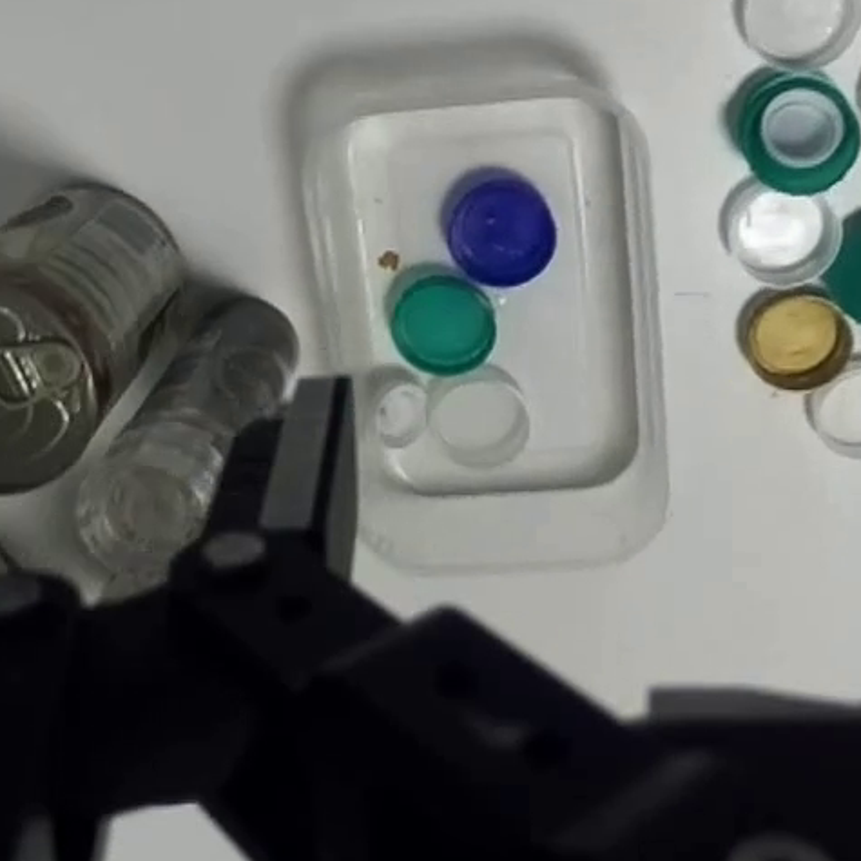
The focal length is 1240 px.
In a left-right flipped copy of this picture, which side would the green cap located at column 445, row 325 be on relative to the gold cap located at column 796, row 339, left or right?
[A] right [B] left
=> A
If every pixel's x is replaced by the image width minus x, which side of the gold cap located at column 796, row 339 does the blue cap located at column 501, row 231 land on, left or right?
[A] left [B] right
=> B
